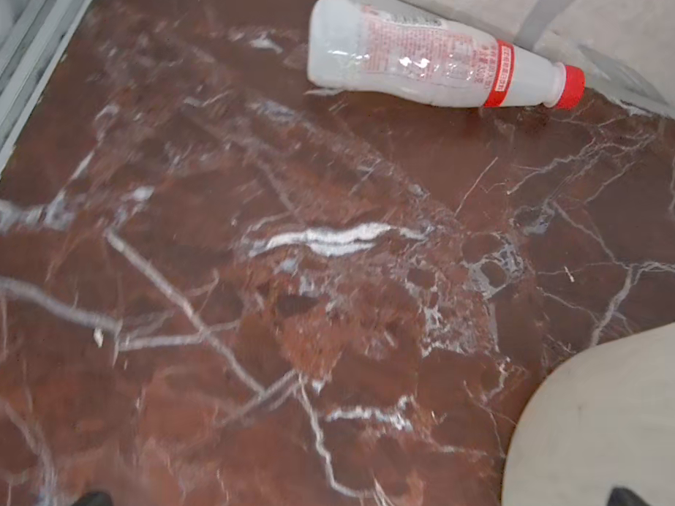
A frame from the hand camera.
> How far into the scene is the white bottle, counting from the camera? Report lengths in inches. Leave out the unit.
12.8
